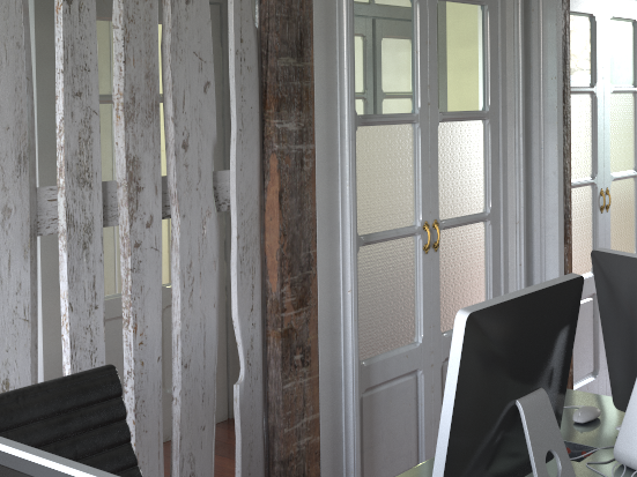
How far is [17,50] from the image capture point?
7.87 feet

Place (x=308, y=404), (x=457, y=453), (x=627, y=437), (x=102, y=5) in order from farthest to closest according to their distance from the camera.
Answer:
(x=102, y=5), (x=308, y=404), (x=627, y=437), (x=457, y=453)

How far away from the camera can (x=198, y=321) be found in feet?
9.61

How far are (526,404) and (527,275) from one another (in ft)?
7.78

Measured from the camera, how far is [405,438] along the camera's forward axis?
12.5 feet

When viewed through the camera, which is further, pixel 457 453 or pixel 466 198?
pixel 466 198

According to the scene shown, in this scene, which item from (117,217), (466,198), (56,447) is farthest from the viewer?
(466,198)

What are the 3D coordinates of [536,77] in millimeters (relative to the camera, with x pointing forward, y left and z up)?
(4222, -914, 670)

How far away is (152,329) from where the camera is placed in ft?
9.18

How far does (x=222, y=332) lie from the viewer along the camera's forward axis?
17.0 feet

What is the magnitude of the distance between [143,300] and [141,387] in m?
0.23

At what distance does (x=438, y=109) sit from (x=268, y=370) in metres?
1.26

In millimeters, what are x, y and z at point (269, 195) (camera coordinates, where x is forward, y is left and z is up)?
(3105, 147, 130)

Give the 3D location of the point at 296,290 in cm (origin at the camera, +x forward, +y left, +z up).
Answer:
(318, 7, -16)

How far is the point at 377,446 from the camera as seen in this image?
3.67m

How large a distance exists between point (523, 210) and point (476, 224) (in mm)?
245

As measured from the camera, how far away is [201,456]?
9.80 ft

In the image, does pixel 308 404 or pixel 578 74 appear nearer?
pixel 308 404

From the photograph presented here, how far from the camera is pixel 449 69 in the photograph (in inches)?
153

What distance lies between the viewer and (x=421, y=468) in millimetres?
2452

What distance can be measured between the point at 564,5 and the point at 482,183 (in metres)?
0.89

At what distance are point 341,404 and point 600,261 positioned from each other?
118cm

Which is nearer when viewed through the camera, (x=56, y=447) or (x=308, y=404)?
(x=56, y=447)
